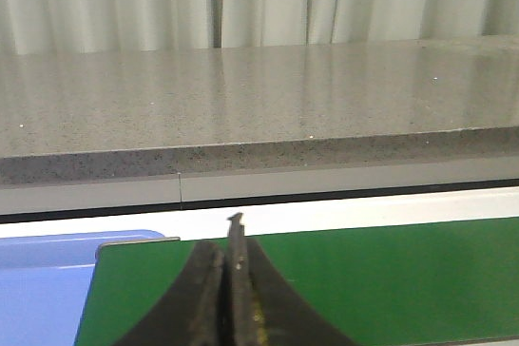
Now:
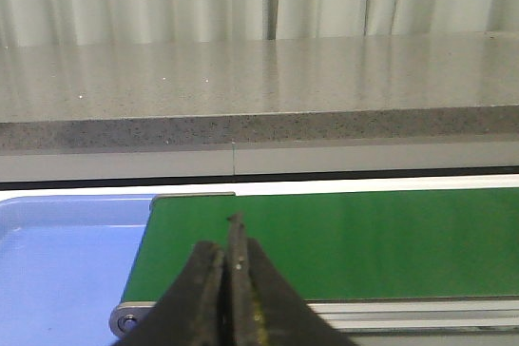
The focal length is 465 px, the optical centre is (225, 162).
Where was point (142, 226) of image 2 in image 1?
[90, 267]
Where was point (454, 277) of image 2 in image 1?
[377, 327]
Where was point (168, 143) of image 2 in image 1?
[114, 175]
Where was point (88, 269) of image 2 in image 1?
[35, 318]
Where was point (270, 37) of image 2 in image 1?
[215, 45]
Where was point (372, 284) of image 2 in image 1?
hidden
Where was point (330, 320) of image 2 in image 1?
out of view
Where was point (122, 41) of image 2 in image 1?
[64, 50]
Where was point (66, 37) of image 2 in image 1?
[4, 46]
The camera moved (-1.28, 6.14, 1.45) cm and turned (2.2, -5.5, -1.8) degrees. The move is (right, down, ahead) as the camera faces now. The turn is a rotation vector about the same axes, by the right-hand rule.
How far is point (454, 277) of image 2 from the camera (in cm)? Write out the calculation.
Match in image 1: (377, 327)
Lens distortion: small
Corrected for the turn = (377, 327) rotated by (-2.2, 5.5, 1.8) degrees = (425, 360)
Disparity in y = 360 - 277 = 83 px
Pixels from centre = 360 - 162 = 198 px
Depth = (focal length × move down - pixels from centre × move ahead) / disparity = (465 × 6.14 - 198 × 1.45) / 83 = (2855.1 - 287.1) / 83 = 2568 / 83 = 30.9 cm
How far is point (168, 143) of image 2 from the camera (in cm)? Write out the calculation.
Match in image 1: (114, 175)
Lens distortion: small
Corrected for the turn = (114, 175) rotated by (-2.2, 5.5, 1.8) degrees = (159, 190)
Disparity in y = 190 - 143 = 47 px
Pixels from centre = 190 - 162 = 28 px
Depth = (focal length × move down - pixels from centre × move ahead) / disparity = (465 × 6.14 - 28 × 1.45) / 47 = (2855.1 - 40.6) / 47 = 2814.5 / 47 = 59.9 cm
